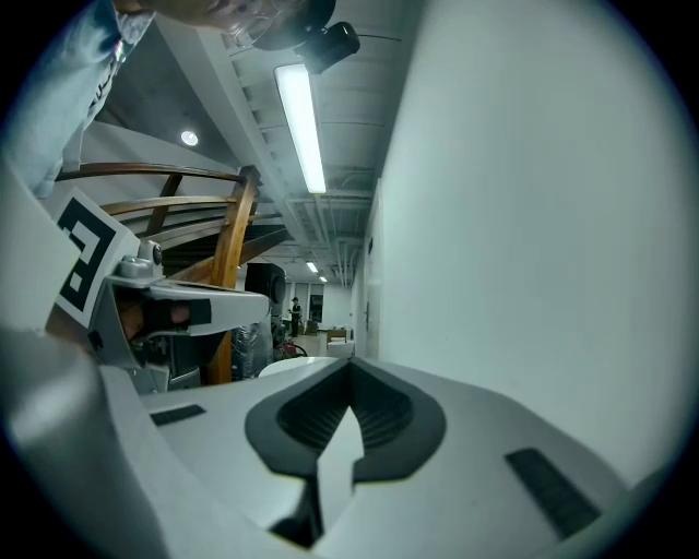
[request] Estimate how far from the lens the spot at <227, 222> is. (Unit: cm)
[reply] 89.5
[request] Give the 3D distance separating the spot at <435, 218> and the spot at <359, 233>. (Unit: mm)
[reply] 1525
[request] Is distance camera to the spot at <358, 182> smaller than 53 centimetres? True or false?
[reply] False
